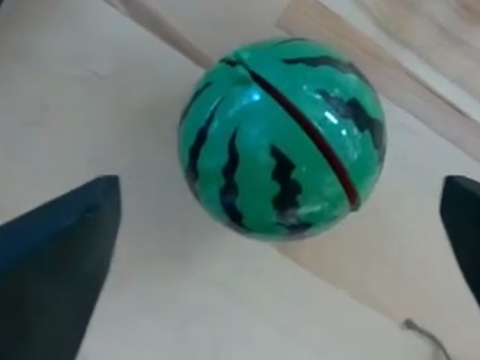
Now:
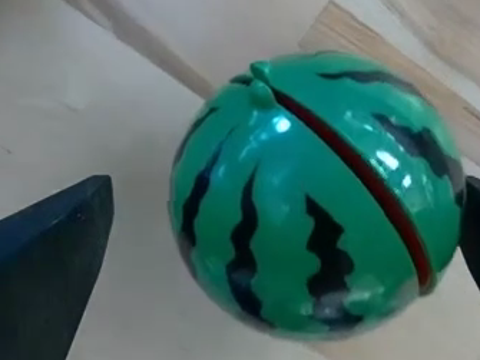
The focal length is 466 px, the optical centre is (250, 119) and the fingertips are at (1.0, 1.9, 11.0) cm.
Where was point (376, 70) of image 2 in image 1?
[324, 55]
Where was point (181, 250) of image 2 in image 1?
[187, 180]
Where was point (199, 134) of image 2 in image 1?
[199, 100]
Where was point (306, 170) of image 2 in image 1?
[271, 126]
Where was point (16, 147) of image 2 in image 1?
[54, 103]
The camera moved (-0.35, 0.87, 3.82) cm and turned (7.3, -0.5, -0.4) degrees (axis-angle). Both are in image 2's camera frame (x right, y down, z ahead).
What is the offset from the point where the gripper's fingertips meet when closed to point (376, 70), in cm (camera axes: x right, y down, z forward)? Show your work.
Match in image 1: (324, 55)
Lens distortion: small
Without the rotation = (324, 55) rotated by (-7.3, 0.5, 0.4) degrees = (328, 115)
Parallax in x = 328 − 376 = -48 px
Pixels from centre = 328 − 250 = 78 px
Depth = (focal length × move right − pixels from centre × move ahead) ÷ parallax = (466 × (-0.35) − 78 × 3.82) ÷ (-48) = (-163.1 − 297.96) ÷ (-48) = -461.06 ÷ (-48) = 9.6 cm
Right of the camera = (x − centre x) × depth ÷ focal length = (376 − 250) × 9.6 ÷ 466 = 2.6 cm
Down from the camera = (y − centre y) × depth ÷ focal length = (70 − 119) × 9.6 ÷ 466 = -1.0 cm
From the fingertips = (right, down, depth) − fingertips = (2.6, -1.0, 9.6) − (1.0, 1.9, 11.0) = (1.6, -2.9, -1.4) cm
Between the fingers? no
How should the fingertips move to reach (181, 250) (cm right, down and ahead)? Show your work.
Match in image 1: (187, 180)
Lens distortion: small
Without the rotation = (187, 180) rotated by (-7.3, 0.5, 0.4) degrees = (189, 241)
Parallax in y = 241 − 250 = -9 px, too small to triangulate
Estimated depth ≈ 9.3 cm
Right of the camera = (x − centre x) × depth ÷ focal length = (181 − 250) × 9.3 ÷ 466 = -1.4 cm
Down from the camera = (y − centre y) × depth ÷ focal length = (250 − 119) × 9.3 ÷ 466 = 2.6 cm
From the fingertips = (right, down, depth) − fingertips = (-1.4, 2.6, 9.3) − (1.0, 1.9, 11.0) = (-2.4, 0.7, -1.7) cm
Between the fingers? maybe
